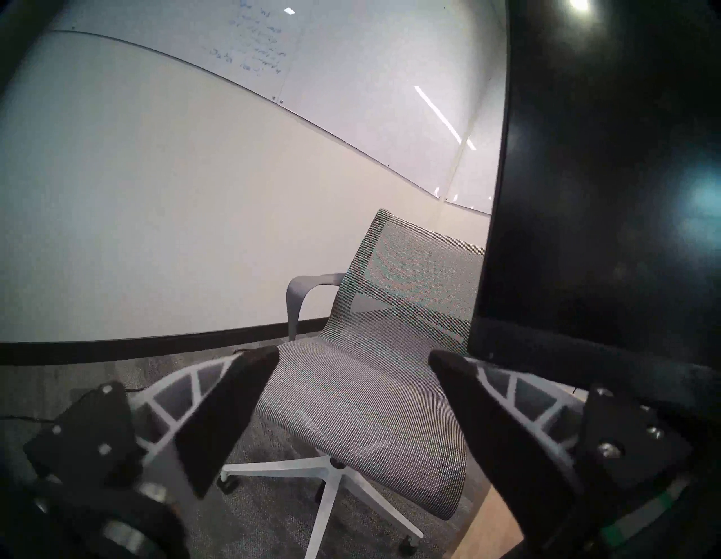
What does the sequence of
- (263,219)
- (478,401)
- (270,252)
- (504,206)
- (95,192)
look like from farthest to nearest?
(270,252) > (263,219) > (95,192) > (504,206) > (478,401)

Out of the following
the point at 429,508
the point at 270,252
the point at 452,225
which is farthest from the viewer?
the point at 452,225

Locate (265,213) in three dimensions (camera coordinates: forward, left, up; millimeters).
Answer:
(1321, 464, 329)

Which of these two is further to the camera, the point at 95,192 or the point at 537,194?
the point at 95,192

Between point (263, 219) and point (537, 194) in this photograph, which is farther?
point (263, 219)

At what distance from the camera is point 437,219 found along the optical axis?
253.6 cm

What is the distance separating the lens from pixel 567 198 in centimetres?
8.7

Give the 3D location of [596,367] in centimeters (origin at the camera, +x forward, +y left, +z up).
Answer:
(7.7, -7.7, -2.8)

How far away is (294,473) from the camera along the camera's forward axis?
76.9 cm

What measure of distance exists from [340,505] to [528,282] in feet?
3.693

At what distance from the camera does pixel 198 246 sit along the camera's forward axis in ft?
3.784

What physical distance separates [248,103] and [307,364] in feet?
3.495

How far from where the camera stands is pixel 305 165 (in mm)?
1364

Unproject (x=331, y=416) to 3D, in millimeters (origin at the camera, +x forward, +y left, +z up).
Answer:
(568, 59, -291)

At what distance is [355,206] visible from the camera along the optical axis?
5.705 ft

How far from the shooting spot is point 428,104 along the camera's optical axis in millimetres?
1815

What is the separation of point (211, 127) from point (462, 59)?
1970 mm

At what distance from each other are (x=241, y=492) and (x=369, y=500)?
0.426 m

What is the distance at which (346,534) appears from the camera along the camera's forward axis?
0.779 metres

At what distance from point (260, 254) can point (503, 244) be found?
1.419 m

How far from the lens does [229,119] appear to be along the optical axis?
1021mm

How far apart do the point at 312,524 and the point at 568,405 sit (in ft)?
3.500

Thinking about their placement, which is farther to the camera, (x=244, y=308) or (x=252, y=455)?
(x=244, y=308)
